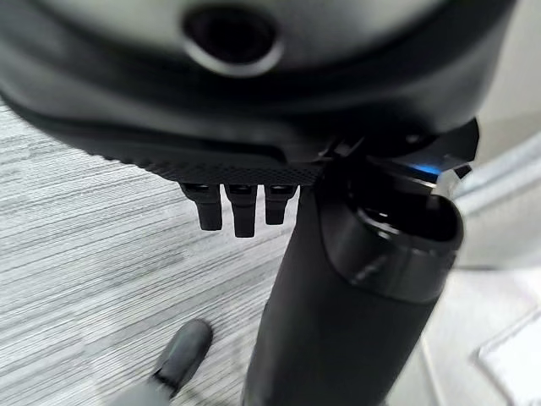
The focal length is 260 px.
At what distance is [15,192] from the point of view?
47.8 cm

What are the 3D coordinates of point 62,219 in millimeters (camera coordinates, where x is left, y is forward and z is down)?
(418, 488, 13)

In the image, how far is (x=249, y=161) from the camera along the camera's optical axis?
0.065 metres

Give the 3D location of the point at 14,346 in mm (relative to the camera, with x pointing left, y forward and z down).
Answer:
(460, 429, 229)

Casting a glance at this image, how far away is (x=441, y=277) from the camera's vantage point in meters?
0.056

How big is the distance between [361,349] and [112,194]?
1.918ft

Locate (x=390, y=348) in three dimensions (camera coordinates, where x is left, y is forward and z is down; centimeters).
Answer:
(-2.6, 6.3, 3.3)

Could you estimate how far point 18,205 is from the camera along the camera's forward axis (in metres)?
0.475

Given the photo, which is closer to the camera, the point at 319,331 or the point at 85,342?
the point at 319,331

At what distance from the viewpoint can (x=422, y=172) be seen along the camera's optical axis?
61 millimetres

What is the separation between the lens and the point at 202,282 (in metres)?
0.518

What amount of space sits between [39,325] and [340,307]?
24.01 inches

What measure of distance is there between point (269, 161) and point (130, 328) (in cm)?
54.3

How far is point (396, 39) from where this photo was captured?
0.140ft

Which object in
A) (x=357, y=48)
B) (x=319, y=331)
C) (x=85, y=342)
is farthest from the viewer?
(x=85, y=342)

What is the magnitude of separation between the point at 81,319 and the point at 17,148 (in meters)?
0.354

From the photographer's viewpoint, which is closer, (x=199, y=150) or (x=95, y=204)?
(x=199, y=150)

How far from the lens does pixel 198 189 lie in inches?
4.37

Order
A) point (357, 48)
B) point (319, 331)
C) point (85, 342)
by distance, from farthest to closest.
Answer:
point (85, 342) → point (319, 331) → point (357, 48)

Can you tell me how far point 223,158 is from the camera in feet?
0.212

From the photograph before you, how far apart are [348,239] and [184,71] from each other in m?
0.045

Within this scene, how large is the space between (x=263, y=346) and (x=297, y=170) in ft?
0.192

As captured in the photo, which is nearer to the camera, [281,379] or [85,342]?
[281,379]
